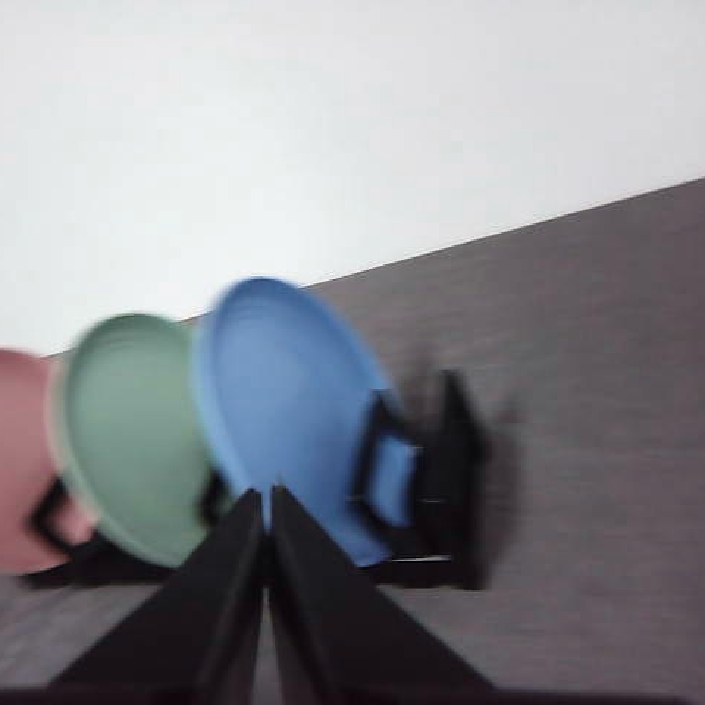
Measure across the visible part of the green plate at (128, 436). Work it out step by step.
Physical span ~ 17.7 cm
Edge pixels: (112, 318), (147, 560)
Apparent span = sqrt((147 - 112)**2 + (560 - 318)**2) = 245 px
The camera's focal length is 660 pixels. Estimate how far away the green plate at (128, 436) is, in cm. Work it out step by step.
Depth = focal length * physical span / apparent span = 660 * 17.7 / 245 = 47.7 cm
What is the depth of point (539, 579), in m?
0.387
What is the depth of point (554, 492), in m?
0.430
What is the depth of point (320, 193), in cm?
75.9
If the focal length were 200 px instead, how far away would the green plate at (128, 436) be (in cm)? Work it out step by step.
Depth = focal length * physical span / apparent span = 200 * 17.7 / 245 = 14.4 cm
